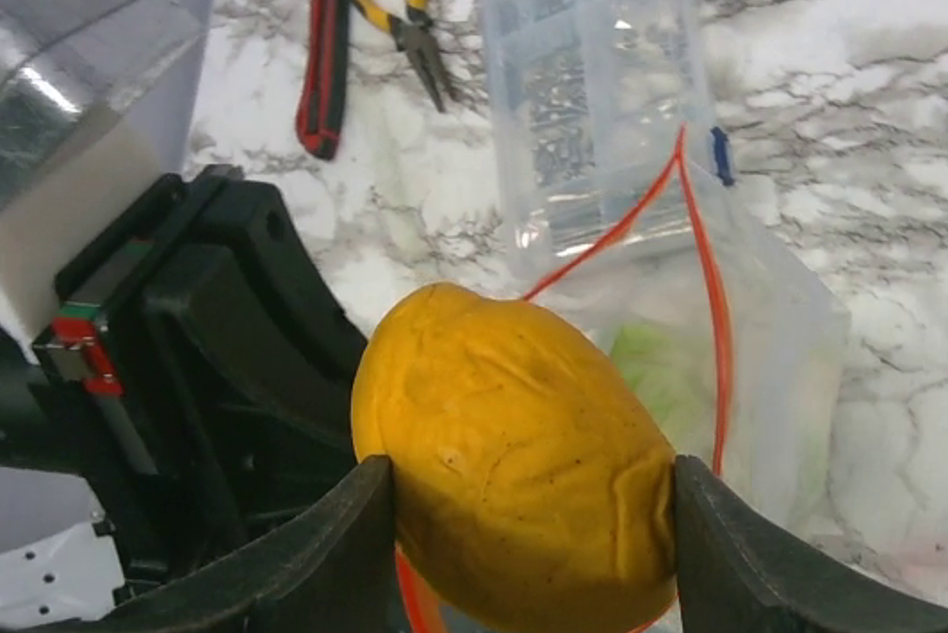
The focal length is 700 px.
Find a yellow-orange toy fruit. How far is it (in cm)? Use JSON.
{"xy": [505, 450], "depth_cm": 13.3}
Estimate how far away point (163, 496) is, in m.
0.184
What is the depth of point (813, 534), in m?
0.384
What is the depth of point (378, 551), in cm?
11.5
